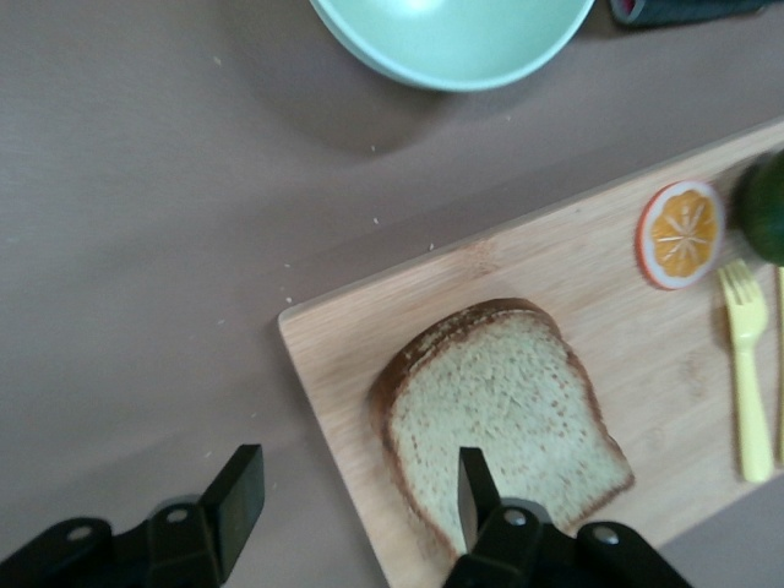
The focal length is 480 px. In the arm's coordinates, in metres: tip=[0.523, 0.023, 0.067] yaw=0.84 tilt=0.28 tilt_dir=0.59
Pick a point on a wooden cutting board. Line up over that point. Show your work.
Wooden cutting board: at (355, 355)
Spot straight below the gripper: (334, 400)
Gap right in the image: about 0.011 m
Gap up in the image: about 0.021 m
Image right, in the arm's axes = (cos(yaw), sin(yaw)) = (cos(0.84), sin(0.84)) = (0.667, 0.745)
Image up, in the arm's axes = (-sin(yaw), cos(yaw)) = (-0.745, 0.667)
Move = gap right * image right + gap up * image up = 0.011 * (0.667, 0.745) + 0.021 * (-0.745, 0.667) = (-0.008, 0.022) m
New position = tip + move = (0.523, 0.023) + (-0.008, 0.022) = (0.515, 0.045) m
Distance to move = sqrt((-0.008)^2 + 0.022^2) = 0.023 m
Lined up before the move (within 0.02 m)? 0.023 >= 0.02, so no
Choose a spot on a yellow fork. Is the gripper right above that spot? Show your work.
Yellow fork: at (747, 366)
Spot straight below the gripper: (334, 400)
Gap right in the image: about 0.254 m
Gap up in the image: about -0.011 m (measured parallel to the ground, though from here the point appears above the landing spot)
Image right, in the arm's axes = (cos(yaw), sin(yaw)) = (cos(0.84), sin(0.84)) = (0.667, 0.745)
Image up, in the arm's axes = (-sin(yaw), cos(yaw)) = (-0.745, 0.667)
Move = gap right * image right + gap up * image up = 0.254 * (0.667, 0.745) + (-0.011) * (-0.745, 0.667) = (0.178, 0.182) m
New position = tip + move = (0.523, 0.023) + (0.178, 0.182) = (0.701, 0.205) m
Distance to move = sqrt(0.178^2 + 0.182^2) = 0.255 m
Lined up (within 0.02 m)? 0.255 >= 0.02, so no
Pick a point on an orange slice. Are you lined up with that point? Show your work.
Orange slice: at (682, 234)
Spot straight below the gripper: (334, 400)
Gap right in the image: about 0.190 m
Gap up in the image: about 0.072 m
Image right, in the arm's axes = (cos(yaw), sin(yaw)) = (cos(0.84), sin(0.84)) = (0.667, 0.745)
Image up, in the arm's axes = (-sin(yaw), cos(yaw)) = (-0.745, 0.667)
Move = gap right * image right + gap up * image up = 0.190 * (0.667, 0.745) + 0.072 * (-0.745, 0.667) = (0.073, 0.190) m
New position = tip + move = (0.523, 0.023) + (0.073, 0.190) = (0.596, 0.213) m
Distance to move = sqrt(0.073^2 + 0.190^2) = 0.204 m
Lined up (within 0.02 m)? 0.204 >= 0.02, so no
